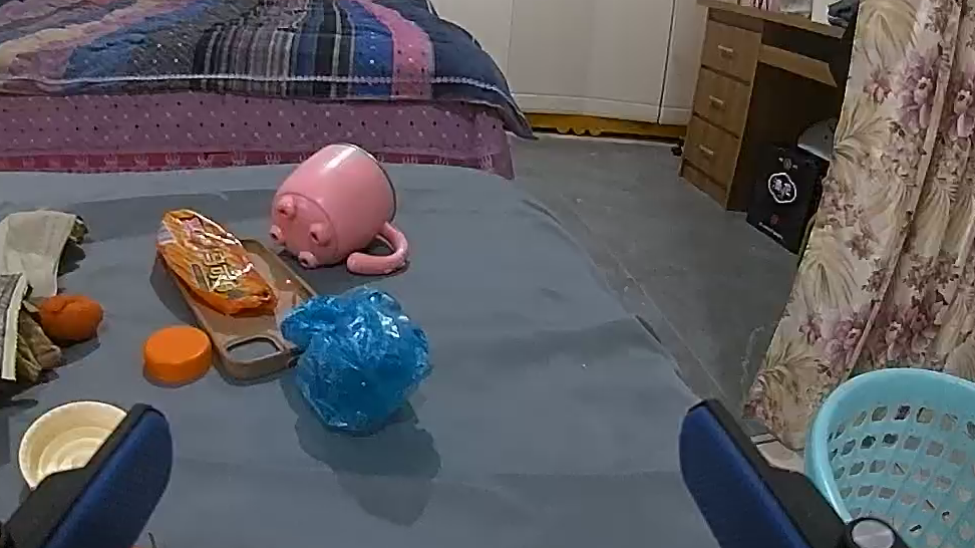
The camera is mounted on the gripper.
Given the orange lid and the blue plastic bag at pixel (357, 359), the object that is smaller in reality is the orange lid.
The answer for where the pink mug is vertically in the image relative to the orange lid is up.
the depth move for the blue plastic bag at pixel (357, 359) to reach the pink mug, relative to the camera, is farther
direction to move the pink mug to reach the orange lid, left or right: left
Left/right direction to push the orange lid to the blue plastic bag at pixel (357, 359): right.
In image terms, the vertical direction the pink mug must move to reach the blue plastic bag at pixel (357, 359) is down.
